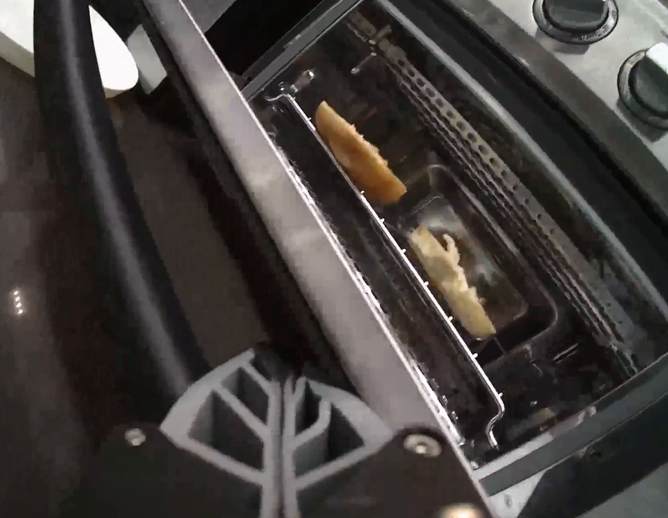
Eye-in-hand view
[request] Work out how far the point at (546, 443) is from the point at (52, 396). Give it in cm.
[reply] 25.0
[request] Work out how far the point at (466, 353) is from the point at (76, 413). Give it in cm.
[reply] 21.1
[request] Work out how far the point at (401, 481) is from the point at (62, 140). Give it in cm.
[reply] 13.3
